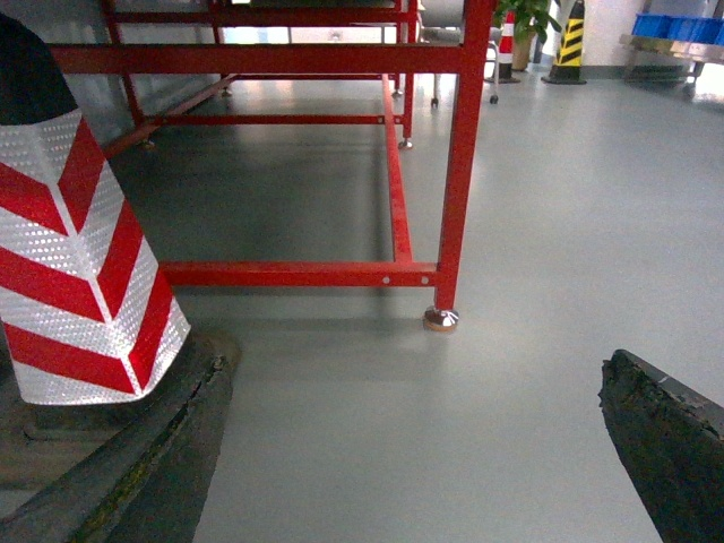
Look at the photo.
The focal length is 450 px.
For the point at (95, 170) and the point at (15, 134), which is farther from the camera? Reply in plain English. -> The more distant is the point at (95, 170).
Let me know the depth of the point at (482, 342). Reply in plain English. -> Around 98.8 cm.
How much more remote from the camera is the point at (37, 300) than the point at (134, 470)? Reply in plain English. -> 55.6 cm behind.
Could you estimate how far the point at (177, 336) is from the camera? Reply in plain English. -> I'd say 80.7 cm.
